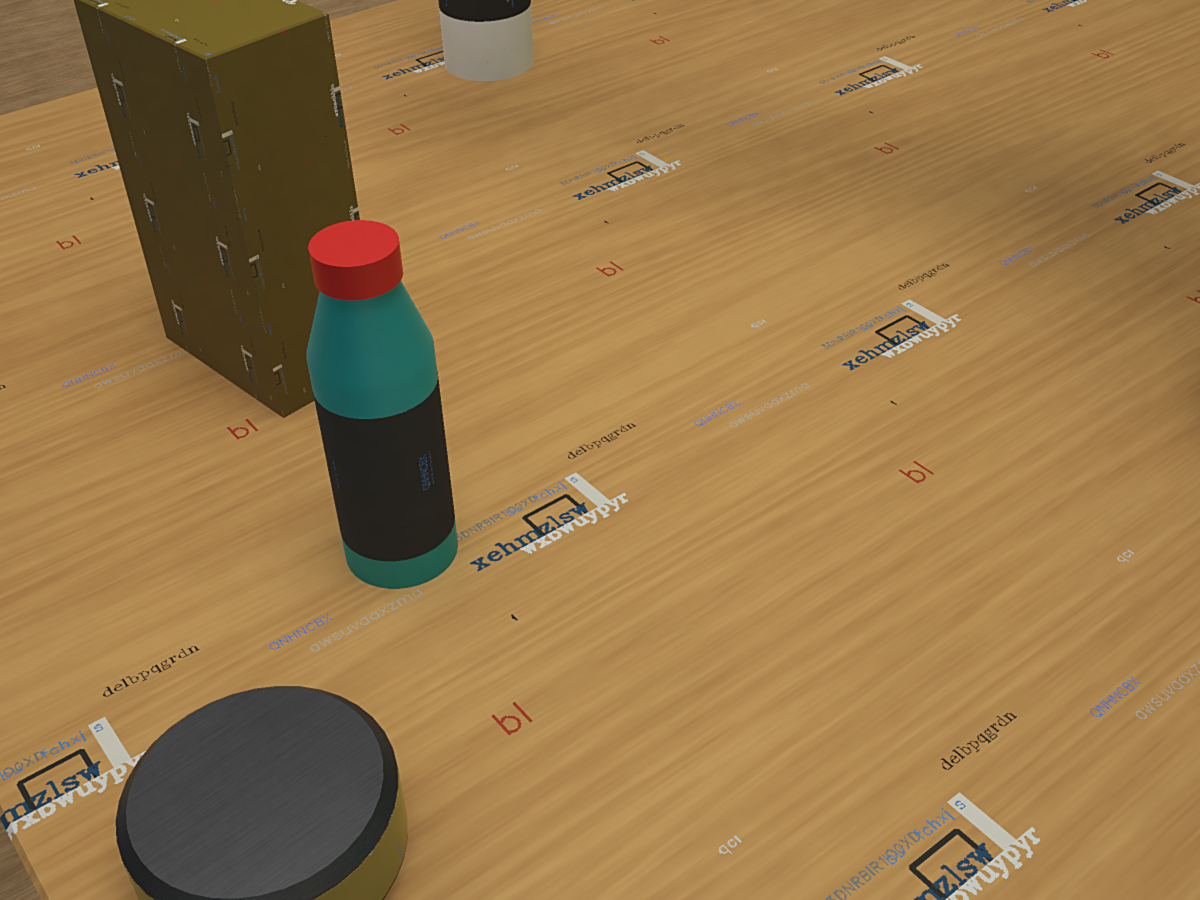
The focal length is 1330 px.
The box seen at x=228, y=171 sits 52.2 cm from the camera.
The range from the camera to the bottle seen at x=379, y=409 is 46.1 cm.
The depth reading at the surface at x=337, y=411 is 46.5 cm.
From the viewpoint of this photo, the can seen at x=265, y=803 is 40.0 cm away.
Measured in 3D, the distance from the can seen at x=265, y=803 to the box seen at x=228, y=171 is 25.2 cm.
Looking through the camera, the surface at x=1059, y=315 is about 65.2 cm away.
